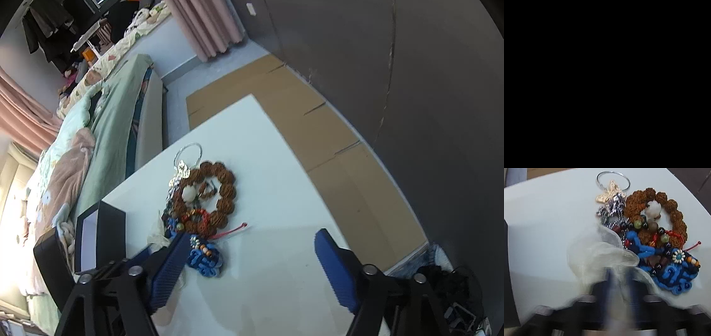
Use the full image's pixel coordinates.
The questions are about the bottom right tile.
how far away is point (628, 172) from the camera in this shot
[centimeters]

21.3 cm.

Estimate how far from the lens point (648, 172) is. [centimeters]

22.3 cm.

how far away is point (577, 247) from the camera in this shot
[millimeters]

147 mm.

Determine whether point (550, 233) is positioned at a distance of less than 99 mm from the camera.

No.

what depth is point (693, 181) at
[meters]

0.504 m.

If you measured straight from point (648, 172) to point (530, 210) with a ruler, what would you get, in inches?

8.0 in.

